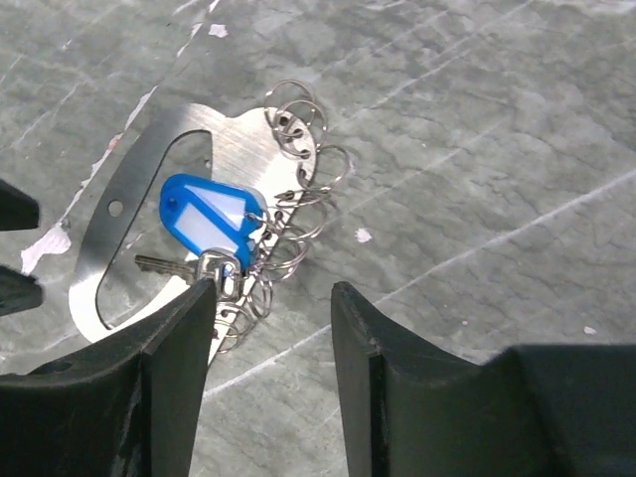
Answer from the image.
how far do I still have to push forward to be even with the blue tag at (207, 208)
Report lengths in cm. Reply in plain English.
Answer: Projected onto the approach axis, the distance from the fingertips to the blue tag at (207, 208) comes to 4.9 centimetres.
The blue tag at (207, 208) right of the gripper? Answer yes or no.
Answer: No.
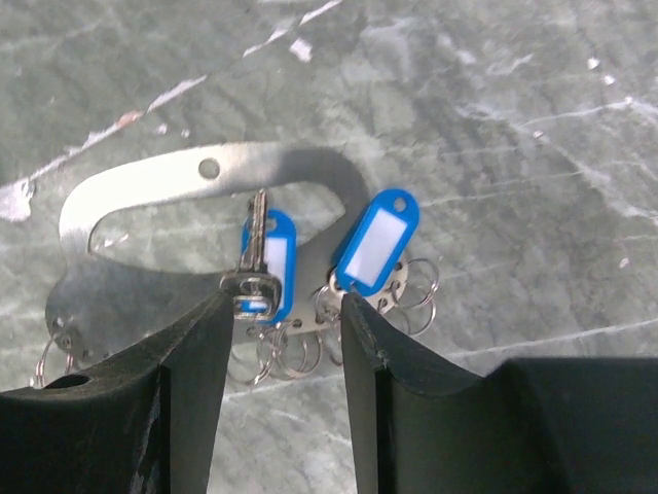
how far do I still have to push forward to be even with the key at (255, 287)
Report lengths in cm. Reply in plain English.
Answer: Projected onto the approach axis, the distance from the fingertips to the key at (255, 287) comes to 2.1 centimetres.
The key at (255, 287) right of the gripper? Answer yes or no.
Answer: No.
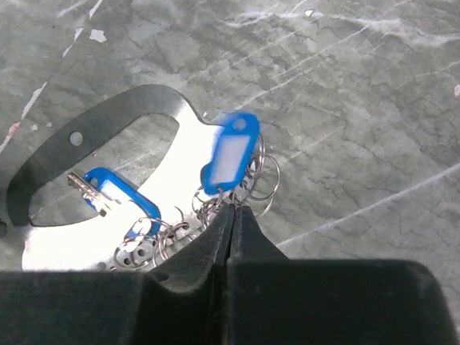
how far do I still have to push forward to be even with the blue tag at (224, 171)
Report lengths in cm. Reply in plain English.
Answer: Projected onto the approach axis, the distance from the fingertips to the blue tag at (224, 171) comes to 3.0 centimetres.
